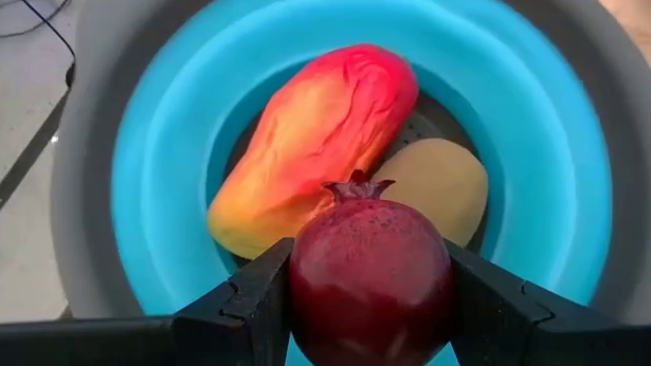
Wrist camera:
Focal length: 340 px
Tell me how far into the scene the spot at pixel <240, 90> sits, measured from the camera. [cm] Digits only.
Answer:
16.9
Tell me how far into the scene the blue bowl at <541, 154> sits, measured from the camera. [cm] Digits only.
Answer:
13.7
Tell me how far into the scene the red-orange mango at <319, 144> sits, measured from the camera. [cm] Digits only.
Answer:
13.8
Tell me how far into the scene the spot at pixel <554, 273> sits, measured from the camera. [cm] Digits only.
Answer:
11.9
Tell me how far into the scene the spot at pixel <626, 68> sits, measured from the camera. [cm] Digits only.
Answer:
11.2
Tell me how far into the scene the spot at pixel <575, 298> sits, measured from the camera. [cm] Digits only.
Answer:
11.0
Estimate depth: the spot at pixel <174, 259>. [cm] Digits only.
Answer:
13.3
